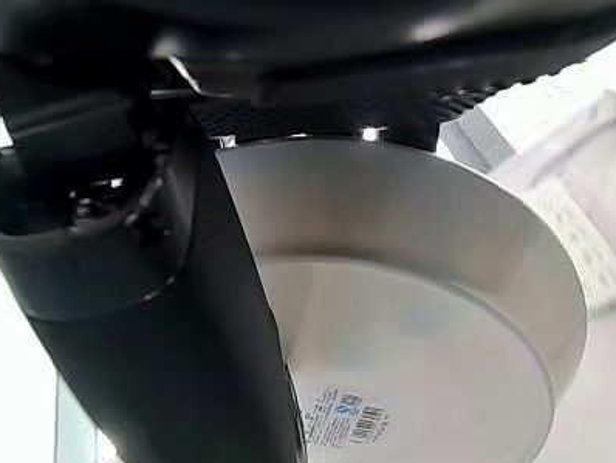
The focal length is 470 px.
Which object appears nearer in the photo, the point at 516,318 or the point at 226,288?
the point at 226,288

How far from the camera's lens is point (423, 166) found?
5.57 inches

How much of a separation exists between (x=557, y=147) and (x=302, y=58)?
84.6 centimetres

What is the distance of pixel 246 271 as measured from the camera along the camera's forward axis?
68 mm

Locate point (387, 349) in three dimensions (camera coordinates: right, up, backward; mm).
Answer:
(25, -38, -150)

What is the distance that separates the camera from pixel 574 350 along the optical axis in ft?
0.552

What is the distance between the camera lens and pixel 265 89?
0.191 ft

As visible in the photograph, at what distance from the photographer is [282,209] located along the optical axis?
13.4cm

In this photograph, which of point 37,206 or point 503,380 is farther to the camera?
point 503,380

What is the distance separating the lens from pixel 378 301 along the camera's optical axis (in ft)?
0.456

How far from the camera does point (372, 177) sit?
137mm

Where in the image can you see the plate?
(432, 339)

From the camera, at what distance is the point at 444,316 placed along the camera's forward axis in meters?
0.143

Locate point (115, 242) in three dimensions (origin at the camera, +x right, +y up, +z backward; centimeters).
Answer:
(-2.2, -0.1, -5.1)

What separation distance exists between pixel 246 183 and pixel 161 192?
0.264ft
